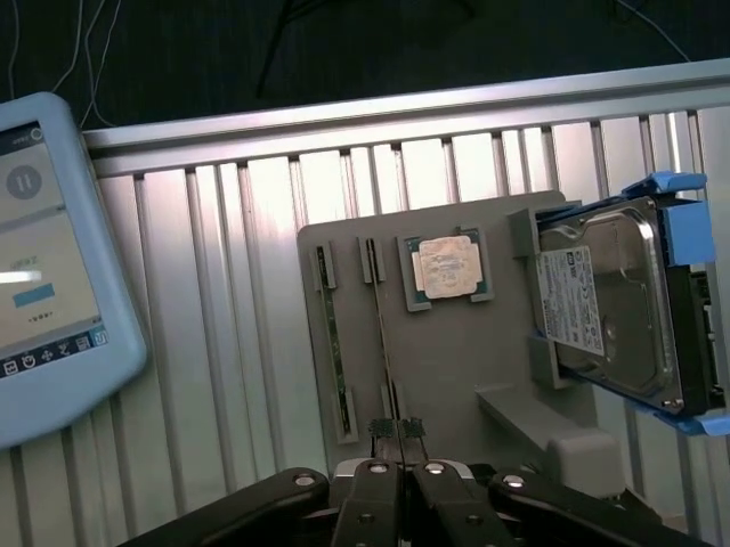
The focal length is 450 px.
- Could you tell me how far apart the light blue tablet near (46, 262) and the holder near (456, 377) really are?
- about 12.1 in
- Check whether the distance from the camera to the silver processor chip near (447, 270) is below 5.4 in. Return a boolean.
- false
- how far is it the silver processor chip near (447, 270) to the blue-framed hard drive near (610, 301)
- about 4.7 in
- Please tell me the depth of the blue-framed hard drive near (610, 301) as seen from the camera.
- about 9.2 in
